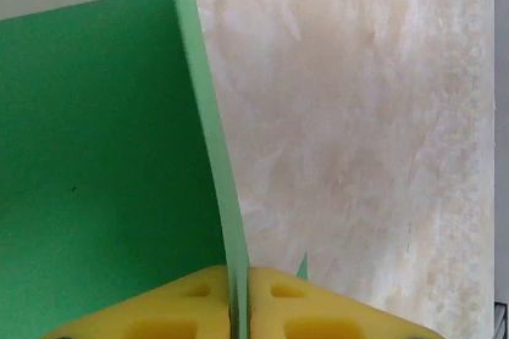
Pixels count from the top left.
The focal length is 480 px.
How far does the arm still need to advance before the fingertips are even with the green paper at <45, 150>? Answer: About 0.030 m, forward only.
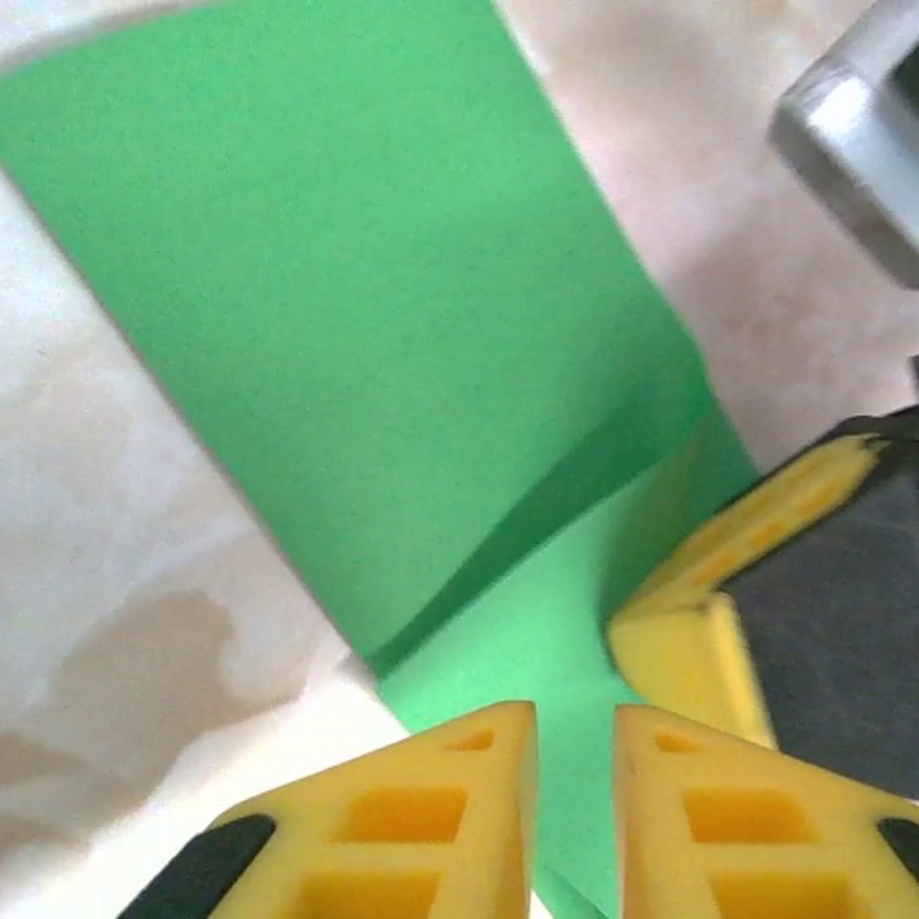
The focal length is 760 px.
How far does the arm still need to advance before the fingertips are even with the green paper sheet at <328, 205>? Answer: About 0.073 m, forward only.
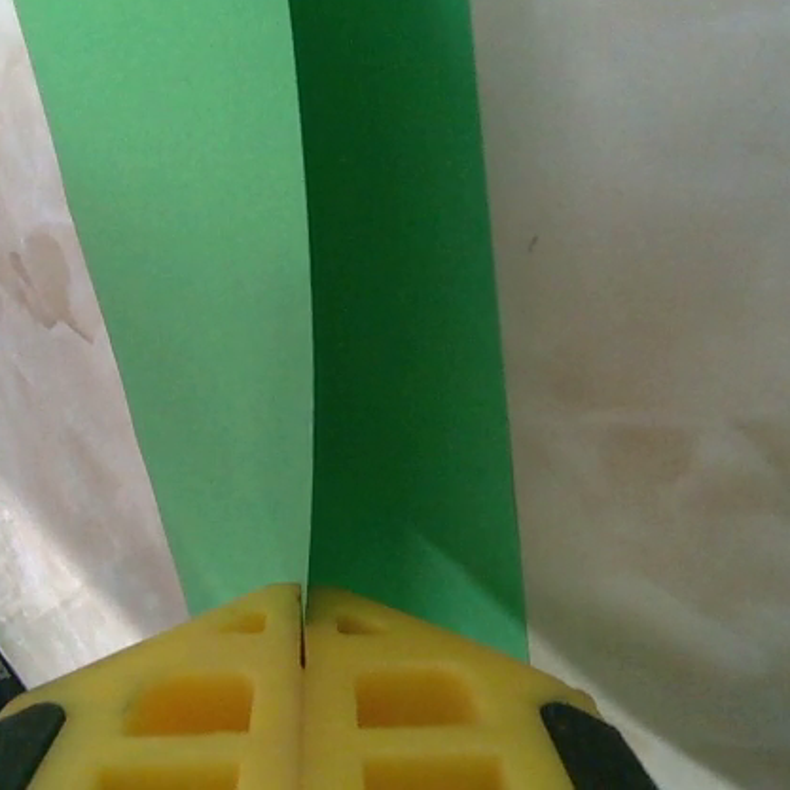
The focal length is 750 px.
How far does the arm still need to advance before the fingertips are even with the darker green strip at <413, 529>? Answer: About 0.013 m, forward only.
